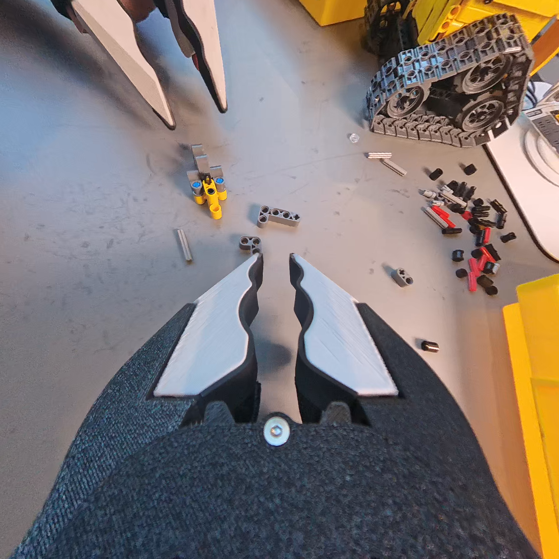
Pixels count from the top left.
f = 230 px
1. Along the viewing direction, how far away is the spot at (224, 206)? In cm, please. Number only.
17.7
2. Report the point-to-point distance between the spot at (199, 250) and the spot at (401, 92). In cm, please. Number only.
21.9
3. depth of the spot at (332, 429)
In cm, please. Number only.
5.2
